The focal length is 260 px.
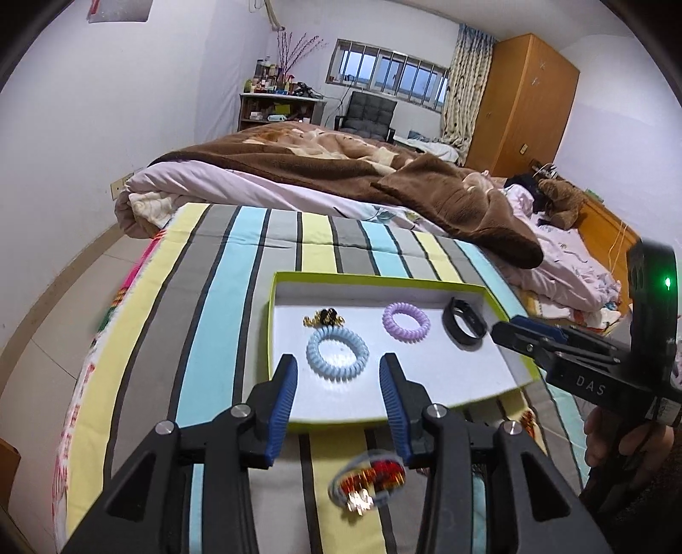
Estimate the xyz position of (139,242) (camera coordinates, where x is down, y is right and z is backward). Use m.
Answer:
(-0.268, -1.023, -1.061)

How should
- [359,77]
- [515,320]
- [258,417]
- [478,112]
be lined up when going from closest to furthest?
[258,417] → [515,320] → [478,112] → [359,77]

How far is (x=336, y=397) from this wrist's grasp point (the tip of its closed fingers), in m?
0.089

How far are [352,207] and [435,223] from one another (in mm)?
220

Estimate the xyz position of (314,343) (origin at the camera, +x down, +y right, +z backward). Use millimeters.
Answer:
(44, -20, -232)

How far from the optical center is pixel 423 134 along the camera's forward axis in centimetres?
220.5

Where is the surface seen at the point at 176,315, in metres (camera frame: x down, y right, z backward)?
(0.022, -0.159, -0.224)

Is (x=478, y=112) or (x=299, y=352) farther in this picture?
(x=478, y=112)

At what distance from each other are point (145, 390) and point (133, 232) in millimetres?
597

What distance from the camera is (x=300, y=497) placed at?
139 mm

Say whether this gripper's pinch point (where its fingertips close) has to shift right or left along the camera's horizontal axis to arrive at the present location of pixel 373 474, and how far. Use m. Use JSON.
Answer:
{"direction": "right", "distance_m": 0.025}

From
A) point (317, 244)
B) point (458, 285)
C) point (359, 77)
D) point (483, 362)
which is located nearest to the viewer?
point (483, 362)

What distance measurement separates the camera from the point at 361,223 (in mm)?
445

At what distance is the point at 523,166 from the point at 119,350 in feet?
7.980

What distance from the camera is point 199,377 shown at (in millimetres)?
187

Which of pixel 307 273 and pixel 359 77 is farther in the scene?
pixel 359 77

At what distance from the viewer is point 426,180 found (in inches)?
28.92

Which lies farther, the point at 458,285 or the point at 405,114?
the point at 405,114

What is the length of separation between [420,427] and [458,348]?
0.754 feet

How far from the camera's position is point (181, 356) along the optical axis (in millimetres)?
195

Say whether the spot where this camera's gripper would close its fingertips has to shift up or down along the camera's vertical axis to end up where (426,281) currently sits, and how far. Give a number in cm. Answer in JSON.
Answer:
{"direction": "up", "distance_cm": 4.9}

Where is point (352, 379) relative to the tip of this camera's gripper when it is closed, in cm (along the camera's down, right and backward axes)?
(3.9, 1.4, -8.8)

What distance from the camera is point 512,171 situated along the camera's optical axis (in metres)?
1.581

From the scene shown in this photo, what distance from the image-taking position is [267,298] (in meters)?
0.270

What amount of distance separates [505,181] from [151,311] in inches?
83.63

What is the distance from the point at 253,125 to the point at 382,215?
2.177m

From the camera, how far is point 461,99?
1.780 meters
